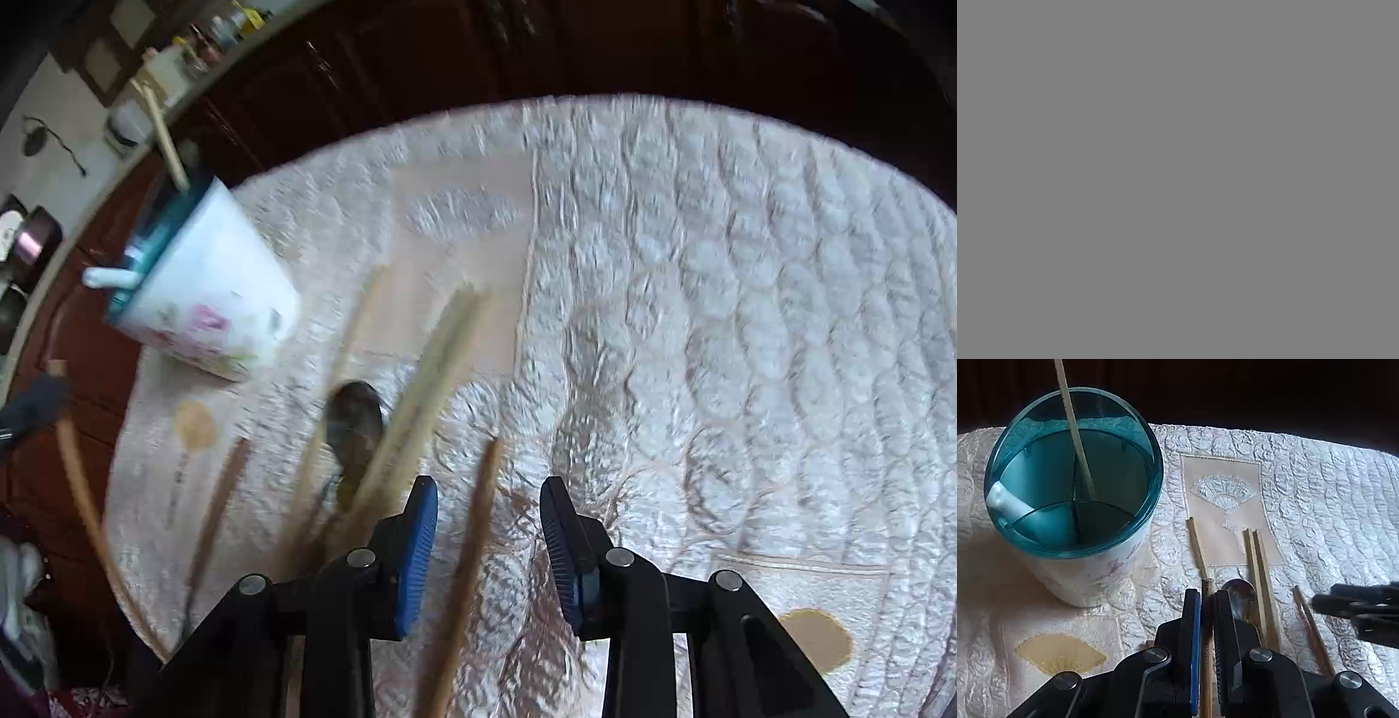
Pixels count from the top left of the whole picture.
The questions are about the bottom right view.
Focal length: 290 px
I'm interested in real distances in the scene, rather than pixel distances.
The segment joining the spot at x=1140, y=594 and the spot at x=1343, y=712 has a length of 8.7 inches.
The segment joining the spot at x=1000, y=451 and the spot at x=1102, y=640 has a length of 6.6 inches.
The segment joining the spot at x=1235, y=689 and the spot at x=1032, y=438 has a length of 8.2 inches.
